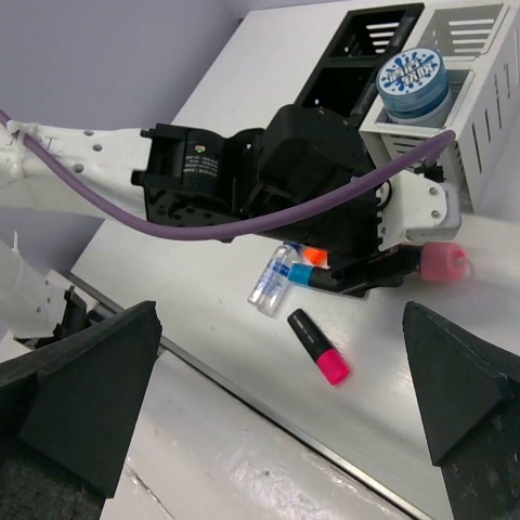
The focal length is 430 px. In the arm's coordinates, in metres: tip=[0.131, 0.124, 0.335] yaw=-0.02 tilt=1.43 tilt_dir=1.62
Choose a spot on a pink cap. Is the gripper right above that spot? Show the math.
Pink cap: at (334, 367)
Where the gripper would land: (455, 436)
Offset right in the picture ~ -0.112 m
Offset up in the picture ~ 0.075 m
Picture right, in the arm's axes = (cos(yaw), sin(yaw)) = (cos(-0.02), sin(-0.02)) = (1.000, -0.020)
Picture up, in the arm's axes = (-sin(yaw), cos(yaw)) = (0.020, 1.000)
Move = offset right * picture right + offset up * picture up = -0.112 * (1.000, -0.020) + 0.075 * (0.020, 1.000) = (-0.111, 0.077) m
New position = tip + move = (0.131, 0.124) + (-0.111, 0.077) = (0.020, 0.201) m
Length of the move = sqrt((-0.111)**2 + 0.077**2) = 0.135 m
Lined up (within 0.02 m)? 0.135 >= 0.02, so no
